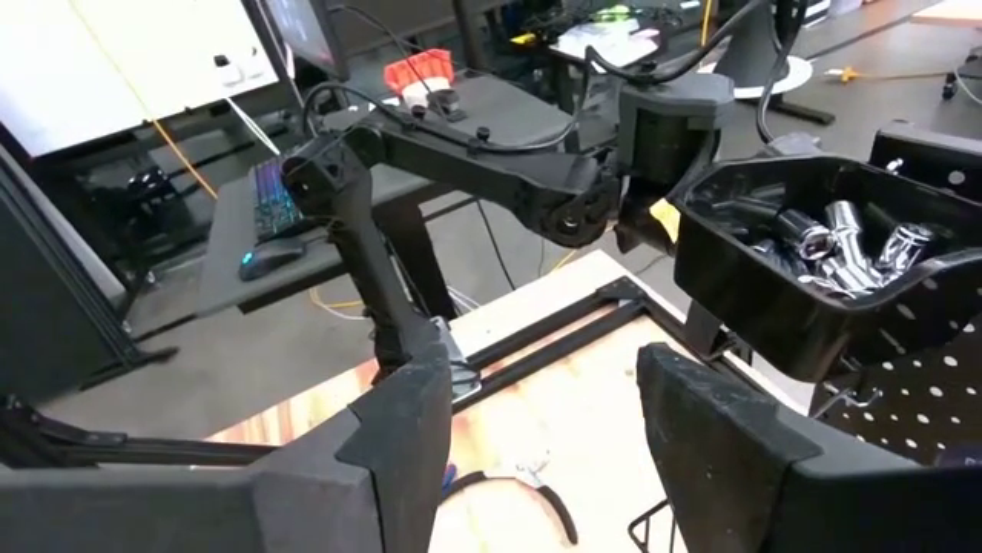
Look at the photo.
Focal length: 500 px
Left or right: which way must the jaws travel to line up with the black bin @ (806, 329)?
right
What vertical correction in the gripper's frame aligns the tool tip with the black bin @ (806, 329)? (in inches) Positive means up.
-1.0
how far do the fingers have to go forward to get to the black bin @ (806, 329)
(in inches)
2.6
